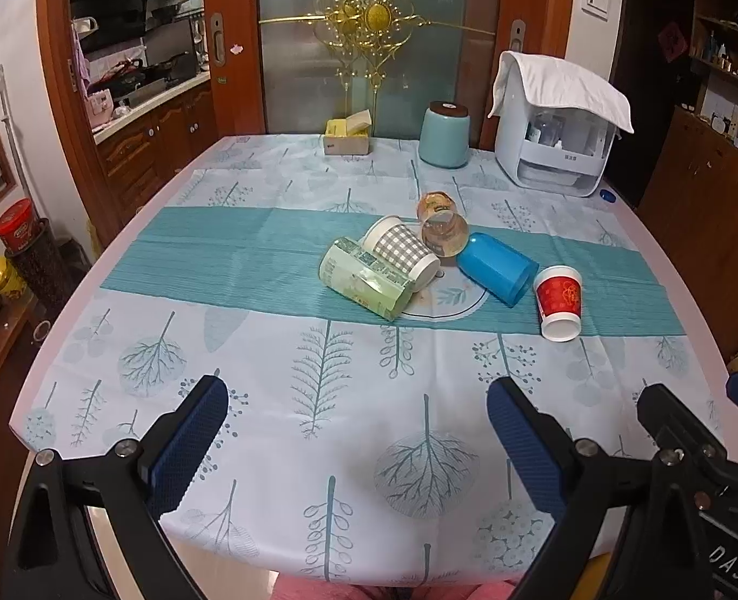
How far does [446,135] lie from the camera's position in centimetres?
67.3

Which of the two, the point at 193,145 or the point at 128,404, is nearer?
the point at 128,404

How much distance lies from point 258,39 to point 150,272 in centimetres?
69.5

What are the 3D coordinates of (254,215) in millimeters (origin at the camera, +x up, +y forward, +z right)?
(154, 567, -209)

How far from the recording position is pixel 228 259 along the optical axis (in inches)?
19.05

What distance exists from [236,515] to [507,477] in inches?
10.67

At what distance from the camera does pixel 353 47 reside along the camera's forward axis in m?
0.694

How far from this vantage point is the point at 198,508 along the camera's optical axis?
0.813ft

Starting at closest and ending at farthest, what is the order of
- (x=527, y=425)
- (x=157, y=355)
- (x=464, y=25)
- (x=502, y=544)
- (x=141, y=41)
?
1. (x=527, y=425)
2. (x=502, y=544)
3. (x=157, y=355)
4. (x=464, y=25)
5. (x=141, y=41)

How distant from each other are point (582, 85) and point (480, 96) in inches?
13.42

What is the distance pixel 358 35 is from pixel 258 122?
388 mm

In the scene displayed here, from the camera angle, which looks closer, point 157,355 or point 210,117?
point 157,355

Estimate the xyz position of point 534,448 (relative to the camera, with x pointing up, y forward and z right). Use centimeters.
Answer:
(-4.4, 8.1, 4.8)

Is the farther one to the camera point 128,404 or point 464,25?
point 464,25

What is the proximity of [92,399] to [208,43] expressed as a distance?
952 mm

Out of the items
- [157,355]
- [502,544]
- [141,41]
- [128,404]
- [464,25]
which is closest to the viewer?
[502,544]

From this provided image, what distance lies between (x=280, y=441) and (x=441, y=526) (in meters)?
0.181

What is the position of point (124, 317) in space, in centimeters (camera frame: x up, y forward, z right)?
(-3.2, 39.2, -35.8)

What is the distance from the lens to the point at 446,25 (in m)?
0.634

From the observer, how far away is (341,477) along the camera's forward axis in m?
0.289

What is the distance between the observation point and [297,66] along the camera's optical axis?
28.98 inches

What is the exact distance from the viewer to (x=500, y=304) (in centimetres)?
45.0

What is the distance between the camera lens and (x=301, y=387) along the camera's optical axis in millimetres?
354
